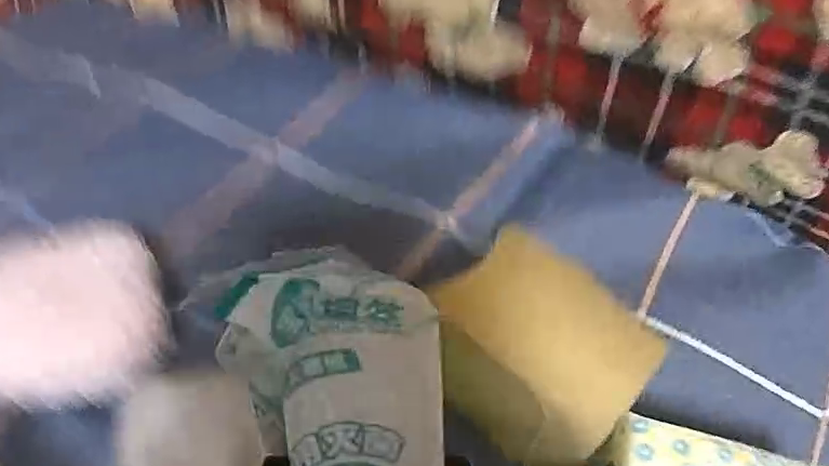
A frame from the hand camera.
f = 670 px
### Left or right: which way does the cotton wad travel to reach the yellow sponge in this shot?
right

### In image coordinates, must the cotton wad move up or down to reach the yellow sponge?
up

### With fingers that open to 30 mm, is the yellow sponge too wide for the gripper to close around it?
yep

